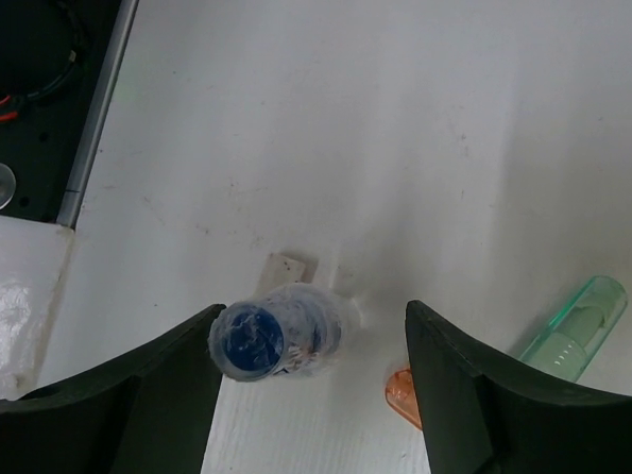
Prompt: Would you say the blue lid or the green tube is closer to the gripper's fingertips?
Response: the blue lid

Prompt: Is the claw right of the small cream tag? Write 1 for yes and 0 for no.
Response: 1

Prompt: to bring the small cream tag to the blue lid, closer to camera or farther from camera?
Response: closer

